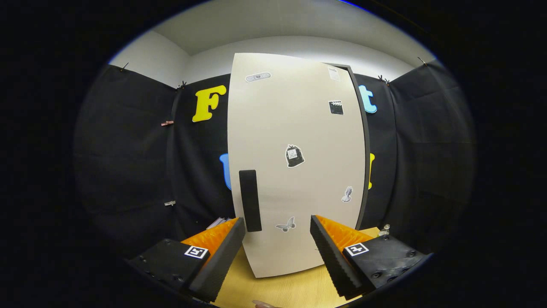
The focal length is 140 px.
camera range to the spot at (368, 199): 88.3 centimetres
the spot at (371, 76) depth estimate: 80.8 centimetres
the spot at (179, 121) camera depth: 86.6 centimetres
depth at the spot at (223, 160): 86.6 centimetres
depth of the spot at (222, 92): 82.7 centimetres
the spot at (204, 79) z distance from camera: 83.8 centimetres
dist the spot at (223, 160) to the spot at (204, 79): 77.5 centimetres
